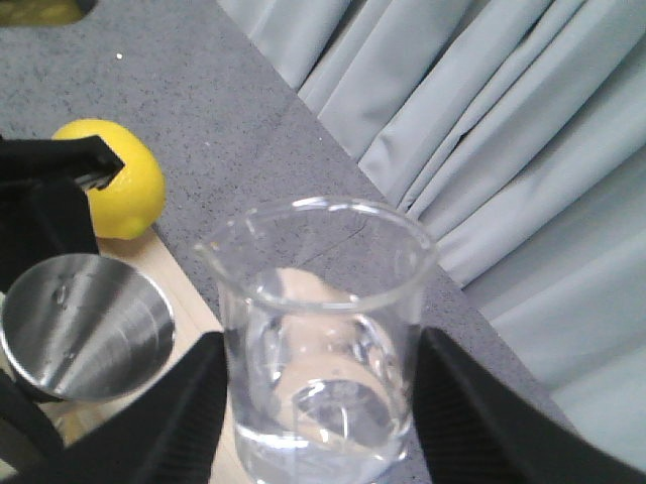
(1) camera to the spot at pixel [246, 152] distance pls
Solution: From the viewpoint of this photo, the spot at pixel [246, 152] is 20 inches away.
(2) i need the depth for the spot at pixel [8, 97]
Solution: Measured from the camera, the spot at pixel [8, 97] is 15 inches away.
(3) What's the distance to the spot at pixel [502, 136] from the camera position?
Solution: The range from the camera to the spot at pixel [502, 136] is 20 inches.
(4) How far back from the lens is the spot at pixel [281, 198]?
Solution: Along the camera's viewing axis, the spot at pixel [281, 198] is 20 inches out.
